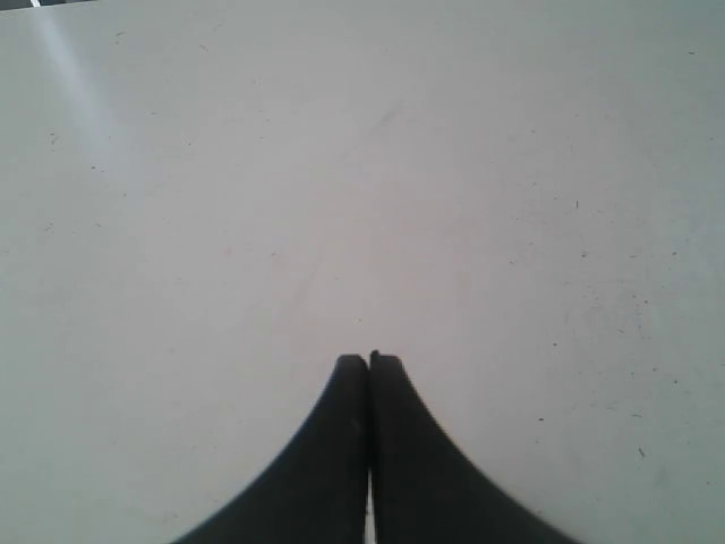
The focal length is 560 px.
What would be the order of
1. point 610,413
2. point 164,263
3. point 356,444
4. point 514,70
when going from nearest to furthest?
point 356,444
point 610,413
point 164,263
point 514,70

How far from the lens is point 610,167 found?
356mm

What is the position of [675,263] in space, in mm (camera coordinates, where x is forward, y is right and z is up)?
(294, 165, -9)

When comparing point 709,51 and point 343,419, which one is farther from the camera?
point 709,51

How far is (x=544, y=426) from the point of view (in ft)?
0.770

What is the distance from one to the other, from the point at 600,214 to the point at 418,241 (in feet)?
0.351

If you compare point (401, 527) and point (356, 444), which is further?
point (356, 444)

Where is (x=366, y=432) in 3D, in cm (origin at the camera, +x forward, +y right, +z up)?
(8.9, 0.1, -3.0)

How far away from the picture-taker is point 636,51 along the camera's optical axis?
46.7 centimetres

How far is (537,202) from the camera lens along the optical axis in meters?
0.337

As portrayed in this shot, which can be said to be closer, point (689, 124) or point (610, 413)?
point (610, 413)

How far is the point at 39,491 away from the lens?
0.768 feet

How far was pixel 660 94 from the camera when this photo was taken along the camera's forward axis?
1.360 ft

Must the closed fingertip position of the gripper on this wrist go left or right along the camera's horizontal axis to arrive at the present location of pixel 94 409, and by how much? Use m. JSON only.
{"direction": "left", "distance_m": 0.124}

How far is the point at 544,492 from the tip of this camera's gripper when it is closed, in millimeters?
134

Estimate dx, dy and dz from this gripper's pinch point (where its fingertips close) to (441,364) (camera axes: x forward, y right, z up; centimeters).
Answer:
(14.0, 3.6, -2.3)

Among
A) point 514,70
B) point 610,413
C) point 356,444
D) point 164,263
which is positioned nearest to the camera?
point 356,444

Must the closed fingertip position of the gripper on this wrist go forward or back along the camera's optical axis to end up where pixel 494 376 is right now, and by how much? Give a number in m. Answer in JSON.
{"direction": "forward", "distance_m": 0.134}

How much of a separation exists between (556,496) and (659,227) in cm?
17.2

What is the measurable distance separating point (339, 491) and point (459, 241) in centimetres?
25.6

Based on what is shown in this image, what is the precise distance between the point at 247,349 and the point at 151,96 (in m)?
0.290

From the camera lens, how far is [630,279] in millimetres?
288

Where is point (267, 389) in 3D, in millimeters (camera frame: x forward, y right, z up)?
(259, -43, -66)

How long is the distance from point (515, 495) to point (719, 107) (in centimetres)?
32.7

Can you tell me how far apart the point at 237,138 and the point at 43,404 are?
8.76 inches

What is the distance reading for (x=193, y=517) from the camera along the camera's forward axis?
222mm

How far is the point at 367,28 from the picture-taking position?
1.785 feet
